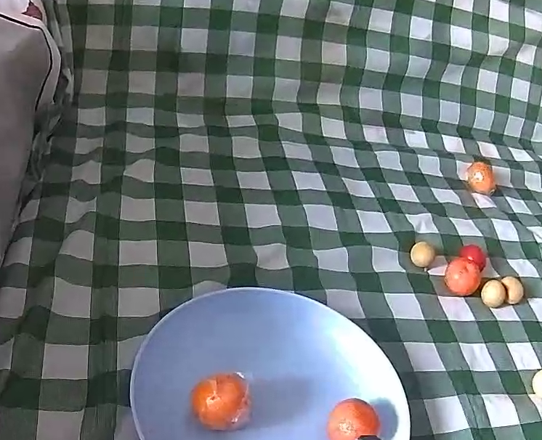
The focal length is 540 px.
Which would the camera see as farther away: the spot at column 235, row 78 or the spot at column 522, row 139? spot at column 522, row 139
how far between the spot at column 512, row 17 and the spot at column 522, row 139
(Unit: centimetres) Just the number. 18.9
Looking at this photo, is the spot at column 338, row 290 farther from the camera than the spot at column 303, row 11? Nope.
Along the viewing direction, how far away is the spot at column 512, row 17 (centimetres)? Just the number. 70.1
